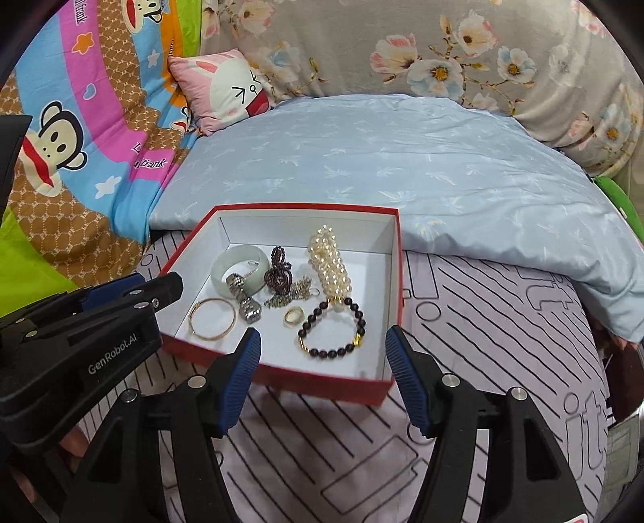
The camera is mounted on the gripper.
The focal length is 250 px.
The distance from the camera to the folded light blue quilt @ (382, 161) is 16 inches.
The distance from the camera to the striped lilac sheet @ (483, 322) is 8 inches.
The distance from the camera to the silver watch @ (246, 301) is 10 inches.
